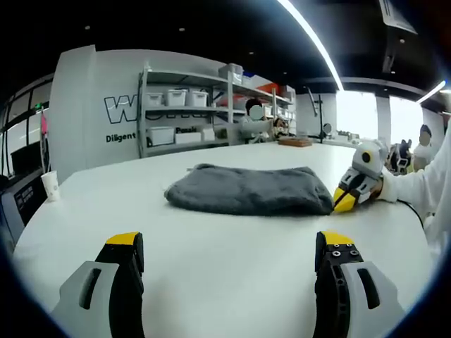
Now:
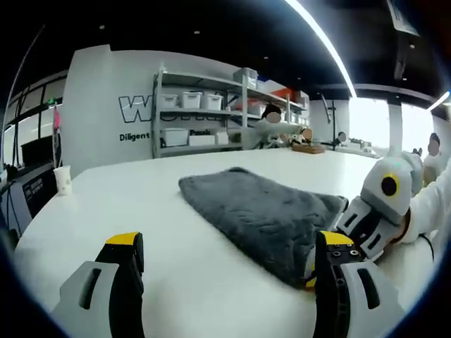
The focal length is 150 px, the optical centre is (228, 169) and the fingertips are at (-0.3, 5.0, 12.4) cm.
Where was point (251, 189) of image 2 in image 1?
[240, 181]
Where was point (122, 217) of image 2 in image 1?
[112, 218]
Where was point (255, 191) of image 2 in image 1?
[244, 183]
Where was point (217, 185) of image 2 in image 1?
[205, 181]
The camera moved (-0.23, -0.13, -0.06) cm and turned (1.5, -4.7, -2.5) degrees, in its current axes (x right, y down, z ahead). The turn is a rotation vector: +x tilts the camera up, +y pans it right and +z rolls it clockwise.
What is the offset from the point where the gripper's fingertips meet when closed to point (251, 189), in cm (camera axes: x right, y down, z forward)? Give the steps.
Match in image 1: (240, 181)
Lens distortion: small
With the camera's turn undone = (240, 181) rotated by (-1.5, 4.7, 2.5) degrees = (252, 186)
Disparity in y = 186 - 189 = -3 px, too small to triangulate
Estimated depth ≈ 30.7 cm
Right of the camera ≈ 4.9 cm
Down from the camera ≈ 4.2 cm
From the fingertips = (right, down, depth) - fingertips = (4.9, 4.2, 30.7) - (-0.3, 5.0, 12.4) = (5.2, -0.8, 18.3) cm
Would the fingertips close on that exact spot? no
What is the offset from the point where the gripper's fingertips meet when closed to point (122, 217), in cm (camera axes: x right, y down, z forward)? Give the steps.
Match in image 1: (112, 218)
Lens distortion: too large to triangulate
Estimated depth ≈ 21.9 cm
Right of the camera ≈ -19.8 cm
Down from the camera ≈ 9.1 cm
From the fingertips = (right, down, depth) - fingertips = (-19.8, 9.1, 21.9) - (-0.3, 5.0, 12.4) = (-19.5, 4.1, 9.5) cm
Would the fingertips close on that exact spot? no
